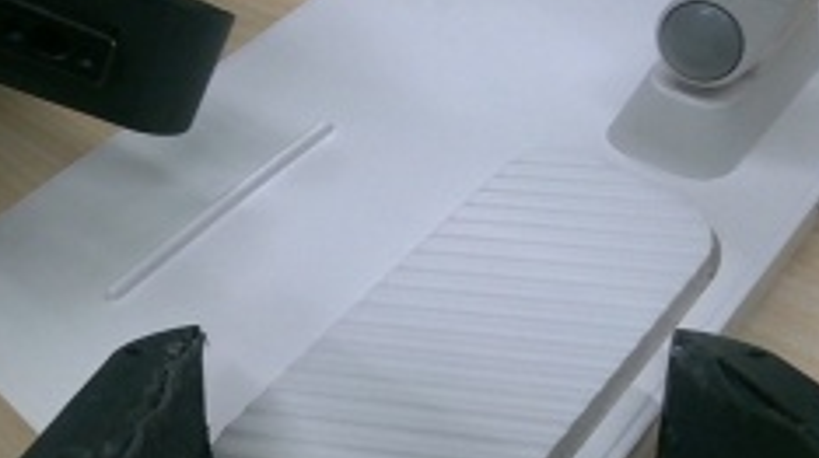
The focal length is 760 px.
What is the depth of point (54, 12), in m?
0.112
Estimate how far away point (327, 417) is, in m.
0.108
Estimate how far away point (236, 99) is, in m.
0.161
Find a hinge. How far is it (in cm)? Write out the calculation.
Position in the image: (726, 43)
Edge pixels: (659, 41), (743, 41)
Span in the image = 743 - 659 = 84 px
Real span ≈ 1.2 cm
Distance from the camera = focal length · real span / span in the image = 760 · 1.2 / 84 = 10.9 cm
